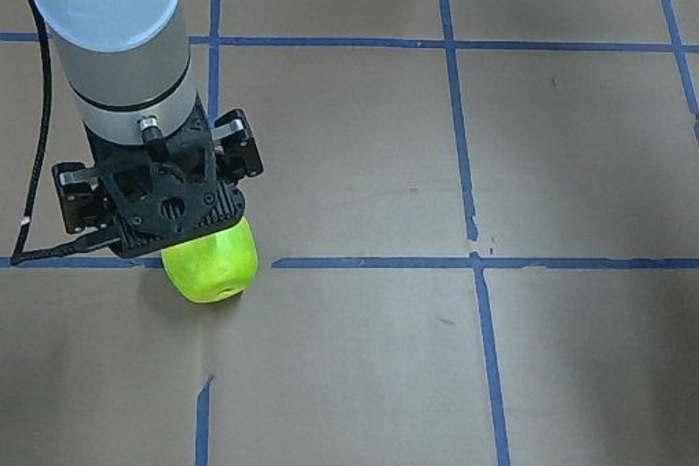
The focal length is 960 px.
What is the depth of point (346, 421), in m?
0.791
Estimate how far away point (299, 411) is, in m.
0.795
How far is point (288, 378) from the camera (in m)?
0.804
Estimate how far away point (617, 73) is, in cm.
97.6
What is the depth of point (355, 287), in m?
0.845
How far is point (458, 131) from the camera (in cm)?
93.3
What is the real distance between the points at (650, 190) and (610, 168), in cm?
4.1
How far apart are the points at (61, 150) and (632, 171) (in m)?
0.543
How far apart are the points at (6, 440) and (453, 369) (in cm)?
37.3
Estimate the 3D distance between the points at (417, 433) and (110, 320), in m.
0.275
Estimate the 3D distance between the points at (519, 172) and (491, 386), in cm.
20.8
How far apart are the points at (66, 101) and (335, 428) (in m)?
0.399
